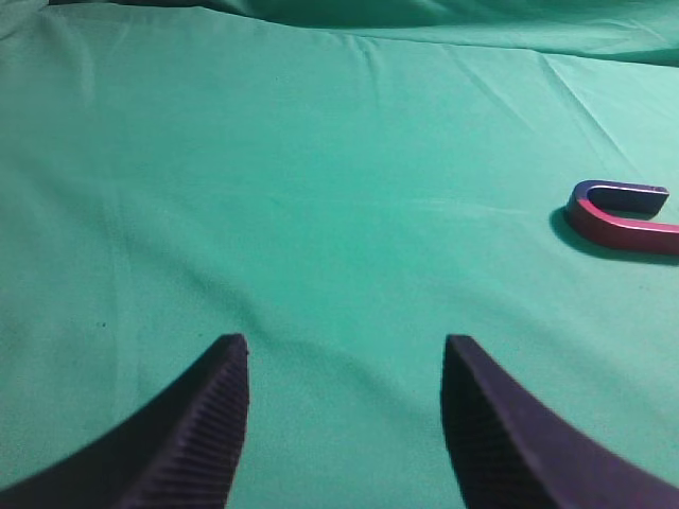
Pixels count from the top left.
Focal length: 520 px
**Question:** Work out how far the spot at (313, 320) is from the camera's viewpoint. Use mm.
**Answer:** 258 millimeters

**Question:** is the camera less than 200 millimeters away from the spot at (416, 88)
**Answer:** no

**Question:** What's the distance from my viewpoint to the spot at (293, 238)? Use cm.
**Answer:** 30.5 centimeters

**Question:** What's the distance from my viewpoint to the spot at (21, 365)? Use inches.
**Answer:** 8.8 inches

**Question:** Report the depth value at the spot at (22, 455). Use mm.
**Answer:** 195 millimeters

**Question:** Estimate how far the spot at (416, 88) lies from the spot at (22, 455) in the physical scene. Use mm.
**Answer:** 398 millimeters

